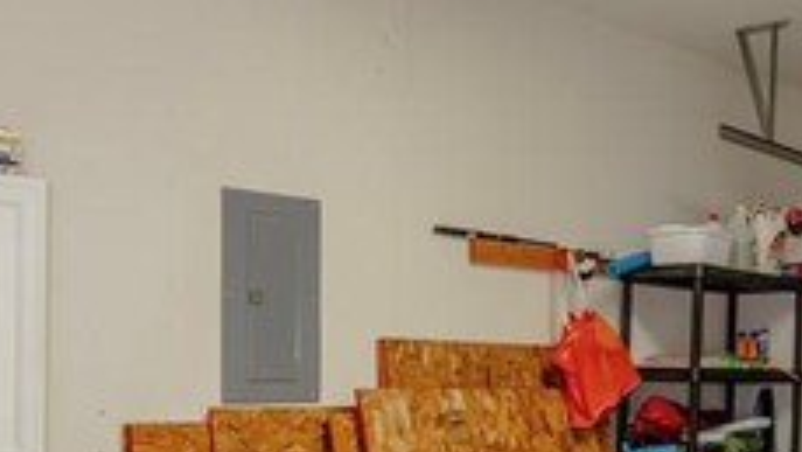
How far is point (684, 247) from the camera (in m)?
5.395
